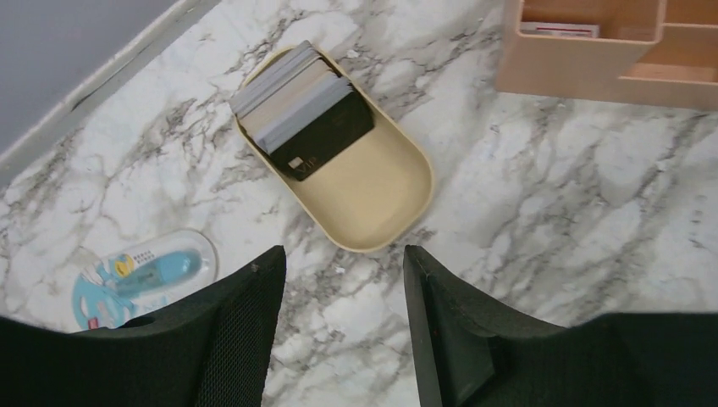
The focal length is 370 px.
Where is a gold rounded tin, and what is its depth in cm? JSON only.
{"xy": [372, 191], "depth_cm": 33.3}
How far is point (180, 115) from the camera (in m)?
0.379
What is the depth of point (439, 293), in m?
0.095
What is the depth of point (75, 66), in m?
0.387
